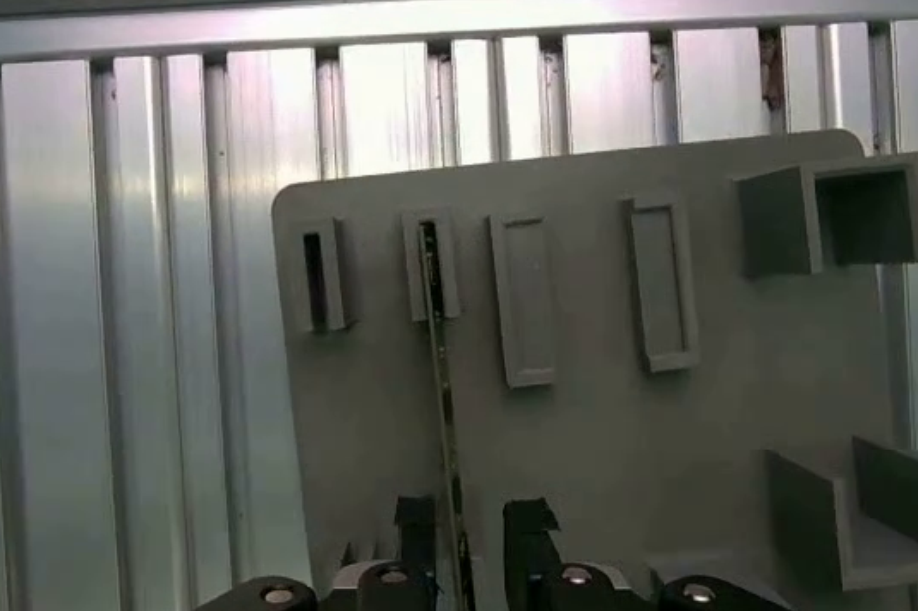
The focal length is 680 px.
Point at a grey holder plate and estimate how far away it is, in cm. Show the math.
Location: (630, 373)
Opposite edges: (300, 452), (885, 392)
Span in pixels = sqrt((885 - 300)^2 + (452 - 392)^2) = 588 px
True span: about 20.6 cm
Depth = focal length * true span / span in pixels = 680 * 20.6 / 588 = 23.8 cm
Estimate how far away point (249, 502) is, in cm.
24.0
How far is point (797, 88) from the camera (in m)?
0.243
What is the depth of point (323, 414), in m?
0.233
